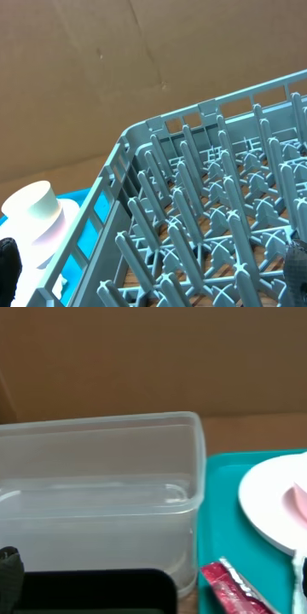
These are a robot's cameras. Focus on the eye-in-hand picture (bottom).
- lens-to-spot at pixel (55, 318) distance (cm): 58.3
- the spot at pixel (152, 373) vs the spot at pixel (123, 530) depth delta (cm): 35.2
- viewer distance to the packet at (237, 589) (cm): 23.2
